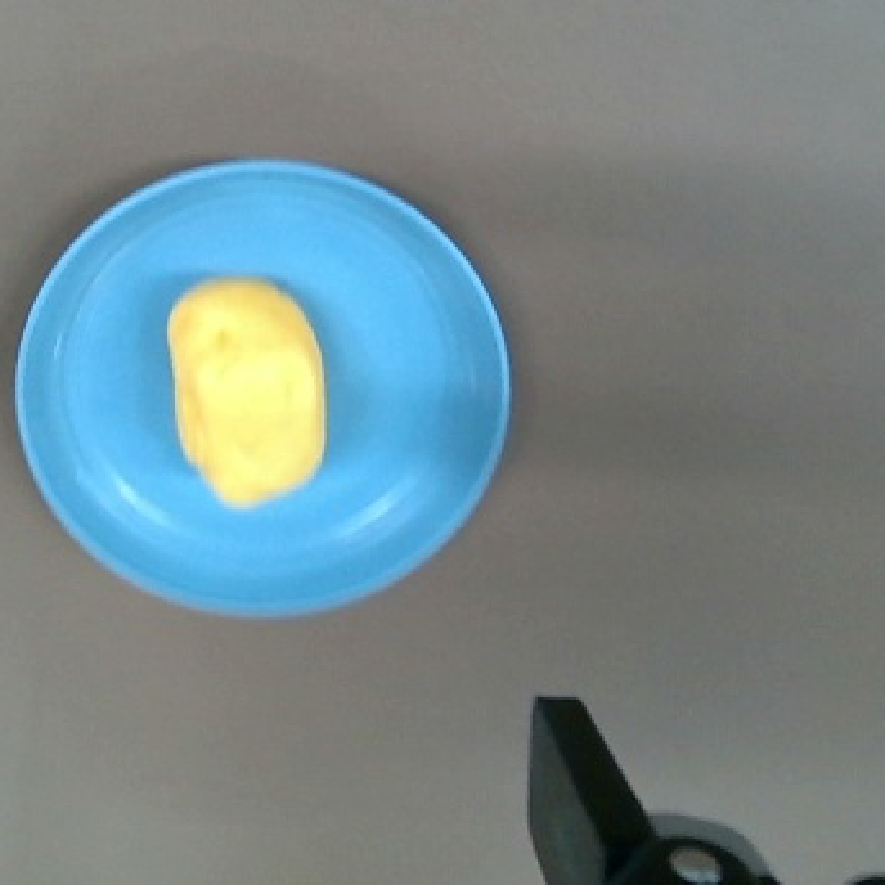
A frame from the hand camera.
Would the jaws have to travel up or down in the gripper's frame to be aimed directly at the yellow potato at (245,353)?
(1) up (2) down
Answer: (1) up
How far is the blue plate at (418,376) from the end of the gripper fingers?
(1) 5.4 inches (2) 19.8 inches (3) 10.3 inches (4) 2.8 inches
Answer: (3) 10.3 inches
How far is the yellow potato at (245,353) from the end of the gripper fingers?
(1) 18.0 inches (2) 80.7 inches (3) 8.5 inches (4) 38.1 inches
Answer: (3) 8.5 inches
